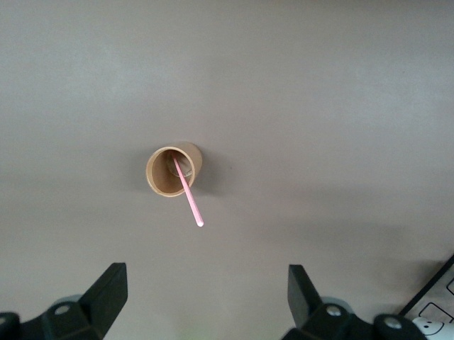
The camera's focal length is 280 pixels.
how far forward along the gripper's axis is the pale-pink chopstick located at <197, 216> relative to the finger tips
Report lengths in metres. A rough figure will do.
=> About 0.23 metres.
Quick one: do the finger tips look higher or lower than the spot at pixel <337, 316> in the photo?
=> Higher.
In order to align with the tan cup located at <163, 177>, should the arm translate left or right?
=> Left.
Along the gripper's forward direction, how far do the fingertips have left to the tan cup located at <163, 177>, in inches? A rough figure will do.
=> About 13 inches.
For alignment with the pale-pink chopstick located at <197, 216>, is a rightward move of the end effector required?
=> no
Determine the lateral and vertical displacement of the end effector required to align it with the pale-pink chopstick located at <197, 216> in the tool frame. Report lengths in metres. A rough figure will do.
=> 0.03 metres left; 0.03 metres down.
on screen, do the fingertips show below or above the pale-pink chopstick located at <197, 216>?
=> Below.
